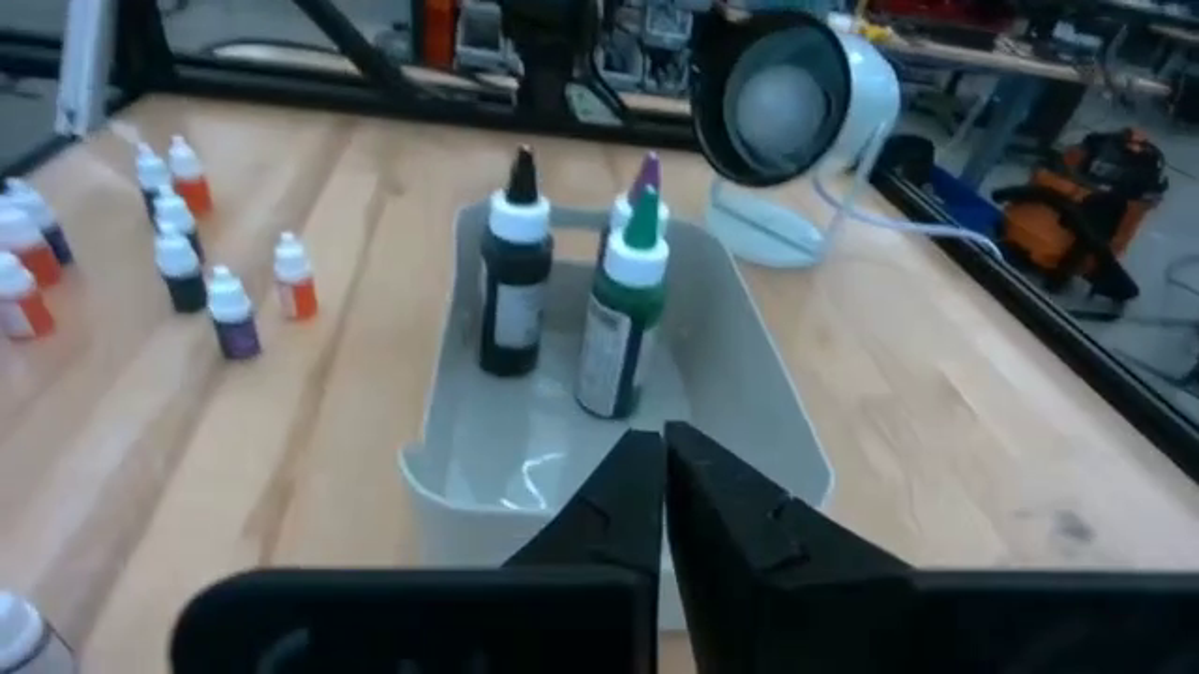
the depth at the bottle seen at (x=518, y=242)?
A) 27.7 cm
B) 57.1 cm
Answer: A
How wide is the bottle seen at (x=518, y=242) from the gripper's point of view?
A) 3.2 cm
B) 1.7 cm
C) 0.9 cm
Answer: A
